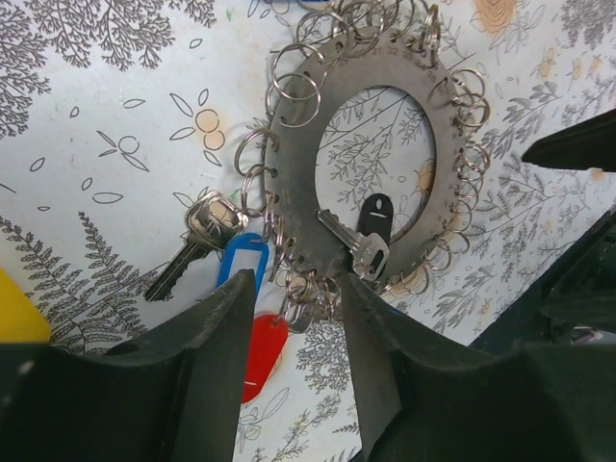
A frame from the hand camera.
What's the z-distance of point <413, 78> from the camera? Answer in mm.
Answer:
202 mm.
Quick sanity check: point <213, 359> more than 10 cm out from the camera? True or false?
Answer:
False.
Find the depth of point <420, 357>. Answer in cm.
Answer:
6.8 cm.
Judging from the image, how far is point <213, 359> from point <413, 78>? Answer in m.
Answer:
0.184 m.
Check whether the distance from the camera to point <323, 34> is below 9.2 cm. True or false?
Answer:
False.
